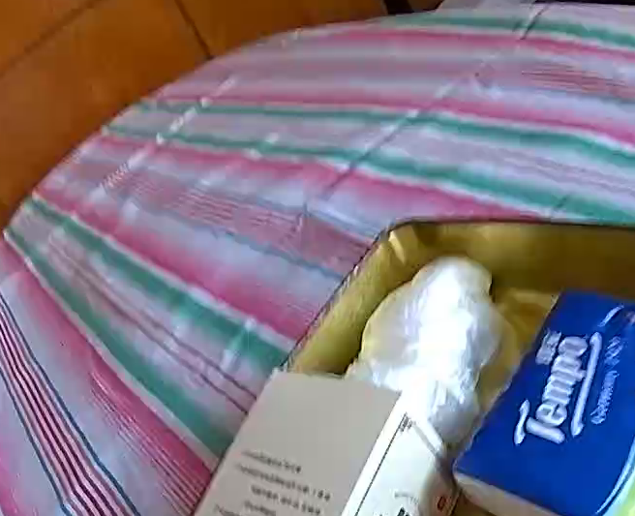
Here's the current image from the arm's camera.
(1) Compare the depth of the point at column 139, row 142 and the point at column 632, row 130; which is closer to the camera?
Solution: The point at column 632, row 130.
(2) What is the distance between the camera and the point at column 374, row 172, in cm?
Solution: 35 cm.
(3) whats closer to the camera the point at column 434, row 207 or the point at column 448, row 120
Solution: The point at column 434, row 207.
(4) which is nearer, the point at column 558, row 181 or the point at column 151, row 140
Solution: The point at column 558, row 181.
